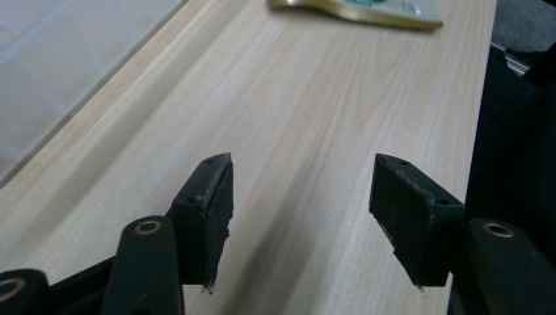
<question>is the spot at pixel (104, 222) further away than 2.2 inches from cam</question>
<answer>yes</answer>
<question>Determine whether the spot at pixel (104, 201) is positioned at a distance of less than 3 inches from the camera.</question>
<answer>no</answer>
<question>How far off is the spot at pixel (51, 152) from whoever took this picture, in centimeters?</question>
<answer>12.9 centimeters</answer>
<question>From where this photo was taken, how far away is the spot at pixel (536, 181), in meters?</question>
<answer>0.223 meters</answer>
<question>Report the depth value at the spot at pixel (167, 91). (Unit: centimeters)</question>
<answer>15.1 centimeters</answer>
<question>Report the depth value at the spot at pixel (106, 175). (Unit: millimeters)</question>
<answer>130 millimeters</answer>
